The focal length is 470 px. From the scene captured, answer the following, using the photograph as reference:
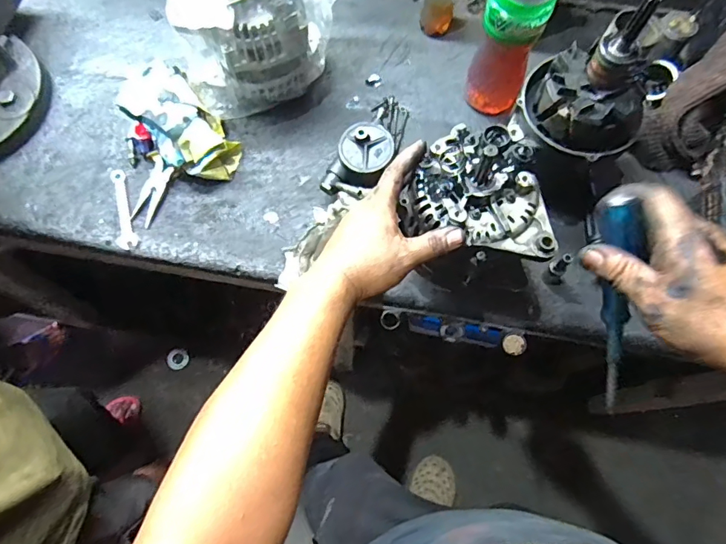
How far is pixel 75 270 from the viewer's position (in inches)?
46.71

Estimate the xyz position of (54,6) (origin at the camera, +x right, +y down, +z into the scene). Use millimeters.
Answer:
(-527, -452, 796)

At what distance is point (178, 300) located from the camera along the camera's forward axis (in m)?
1.42

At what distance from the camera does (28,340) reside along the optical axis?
1430mm

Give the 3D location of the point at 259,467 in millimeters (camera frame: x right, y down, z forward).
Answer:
(-72, 135, 322)

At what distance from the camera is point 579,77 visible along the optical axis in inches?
19.77

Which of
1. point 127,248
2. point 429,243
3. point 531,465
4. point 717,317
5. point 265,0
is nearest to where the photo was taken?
point 717,317

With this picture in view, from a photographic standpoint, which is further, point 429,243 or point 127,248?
point 127,248

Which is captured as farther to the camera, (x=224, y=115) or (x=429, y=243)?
(x=224, y=115)

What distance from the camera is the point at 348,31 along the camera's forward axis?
2.546 feet

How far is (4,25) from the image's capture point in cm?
70.6

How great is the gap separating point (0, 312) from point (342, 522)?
124.4 cm

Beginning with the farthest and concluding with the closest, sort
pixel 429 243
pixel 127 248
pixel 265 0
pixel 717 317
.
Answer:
1. pixel 127 248
2. pixel 265 0
3. pixel 429 243
4. pixel 717 317

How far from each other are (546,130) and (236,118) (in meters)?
0.43

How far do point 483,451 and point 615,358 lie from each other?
1.08m

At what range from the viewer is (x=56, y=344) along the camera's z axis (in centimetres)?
136.6

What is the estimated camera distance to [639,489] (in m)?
1.40

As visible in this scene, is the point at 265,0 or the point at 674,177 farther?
the point at 674,177

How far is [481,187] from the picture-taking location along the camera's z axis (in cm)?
46.0

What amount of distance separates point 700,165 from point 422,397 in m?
0.94

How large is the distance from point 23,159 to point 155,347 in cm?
84.3

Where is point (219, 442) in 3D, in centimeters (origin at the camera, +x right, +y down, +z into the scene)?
(-10.3, 12.2, 33.5)

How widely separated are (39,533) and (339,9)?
0.87 meters
